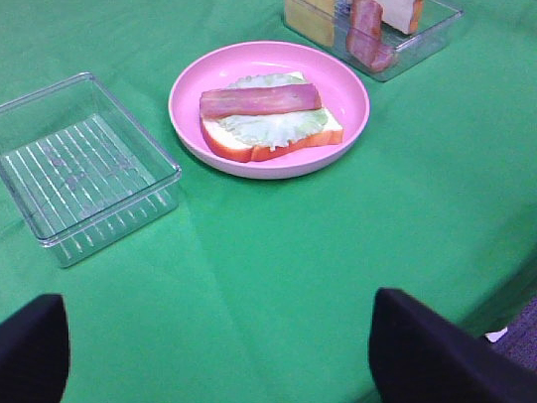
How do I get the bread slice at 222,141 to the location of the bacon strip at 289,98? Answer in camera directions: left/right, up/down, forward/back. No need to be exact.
3 in to the right / 2 in up / 1 in forward
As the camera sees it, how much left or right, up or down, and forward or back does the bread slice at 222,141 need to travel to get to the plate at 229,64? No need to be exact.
0 in to the right / 4 in up / 4 in forward
